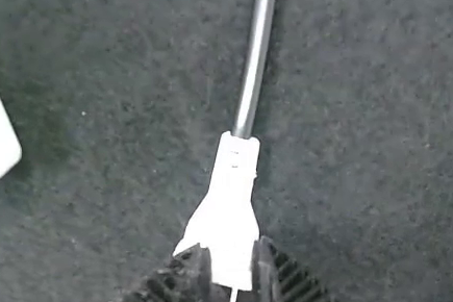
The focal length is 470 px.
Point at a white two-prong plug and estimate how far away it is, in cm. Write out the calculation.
Position in the image: (221, 226)
Edges: (189, 221), (259, 230)
Size in the image = √((259 − 189)² + (230 − 221)²) = 71 px
Real size ≈ 1.9 cm
Distance from the camera = focal length × real size ÷ size in the image = 470 × 1.9 ÷ 71 = 12.6 cm
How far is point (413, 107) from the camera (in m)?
0.116
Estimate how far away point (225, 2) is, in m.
0.106
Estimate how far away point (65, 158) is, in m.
0.120
